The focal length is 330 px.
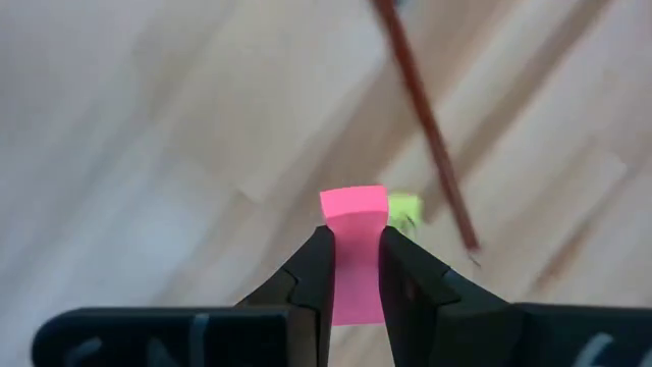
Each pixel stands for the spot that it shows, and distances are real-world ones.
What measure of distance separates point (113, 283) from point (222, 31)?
0.135 m

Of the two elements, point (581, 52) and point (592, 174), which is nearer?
point (581, 52)

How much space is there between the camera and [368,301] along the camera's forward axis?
106mm

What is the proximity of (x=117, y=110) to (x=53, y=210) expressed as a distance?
56 mm

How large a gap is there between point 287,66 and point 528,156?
0.500 feet

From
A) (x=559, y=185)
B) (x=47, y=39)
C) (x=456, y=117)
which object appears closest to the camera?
(x=47, y=39)

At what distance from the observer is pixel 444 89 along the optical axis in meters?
0.180

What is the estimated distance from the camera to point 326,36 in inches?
6.35

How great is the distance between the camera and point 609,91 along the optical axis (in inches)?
7.97

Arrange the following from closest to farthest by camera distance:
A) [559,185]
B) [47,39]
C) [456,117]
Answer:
[47,39]
[456,117]
[559,185]

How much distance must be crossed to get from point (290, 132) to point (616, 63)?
20.4 centimetres

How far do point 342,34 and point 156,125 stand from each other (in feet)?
0.328

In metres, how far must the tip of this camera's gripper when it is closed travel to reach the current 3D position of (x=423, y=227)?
0.097

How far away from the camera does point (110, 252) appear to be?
0.161m

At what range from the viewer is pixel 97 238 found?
0.158 meters

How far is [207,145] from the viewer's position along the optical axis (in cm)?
16.0

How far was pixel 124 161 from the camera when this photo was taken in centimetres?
15.4

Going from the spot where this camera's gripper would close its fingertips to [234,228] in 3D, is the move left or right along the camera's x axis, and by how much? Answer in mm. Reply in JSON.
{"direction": "left", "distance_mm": 59}

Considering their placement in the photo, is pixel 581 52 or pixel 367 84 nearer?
pixel 367 84

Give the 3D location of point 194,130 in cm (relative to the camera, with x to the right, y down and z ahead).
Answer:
(-6.4, -2.7, 15.8)

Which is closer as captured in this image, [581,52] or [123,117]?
[123,117]

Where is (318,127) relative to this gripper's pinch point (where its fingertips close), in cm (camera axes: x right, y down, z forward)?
(-1.5, -4.9, 6.0)

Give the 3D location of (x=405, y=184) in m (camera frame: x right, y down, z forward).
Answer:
(0.044, -0.002, 0.186)

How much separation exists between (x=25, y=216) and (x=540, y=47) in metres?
0.279

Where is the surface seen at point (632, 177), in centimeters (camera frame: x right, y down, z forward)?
(20.5, -0.6, 22.0)

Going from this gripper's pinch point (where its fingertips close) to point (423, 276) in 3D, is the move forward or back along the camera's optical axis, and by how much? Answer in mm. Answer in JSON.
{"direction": "back", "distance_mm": 39}

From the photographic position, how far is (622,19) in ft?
0.637
